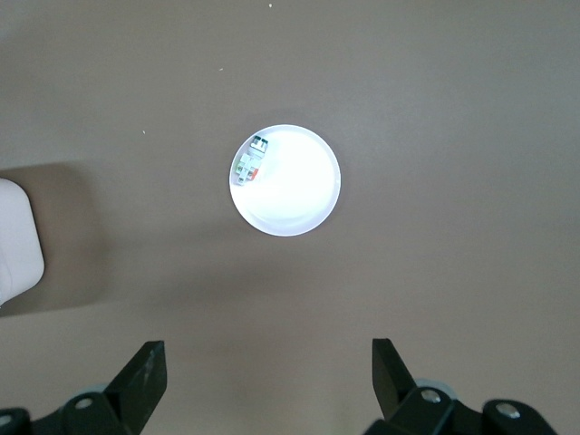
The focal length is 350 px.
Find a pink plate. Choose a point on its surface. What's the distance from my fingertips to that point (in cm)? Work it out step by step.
Where the fingertips would meet: pixel (269, 346), depth: about 16.4 cm
Pink plate: pixel (299, 195), depth: about 59.9 cm
Forward = object depth - fingertip depth = 59.9 - 16.4 = 43.5 cm
Right of the fingertips: about 2.3 cm
Down from the fingertips: about -10.0 cm
Straight-line distance = sqrt(forward^2 + right^2 + down^2) = sqrt(43.5^2 + 2.3^2 + (-10.0)^2) = 44.7 cm
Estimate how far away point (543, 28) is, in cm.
56.1
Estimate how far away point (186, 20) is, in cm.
56.7
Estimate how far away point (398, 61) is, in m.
0.57
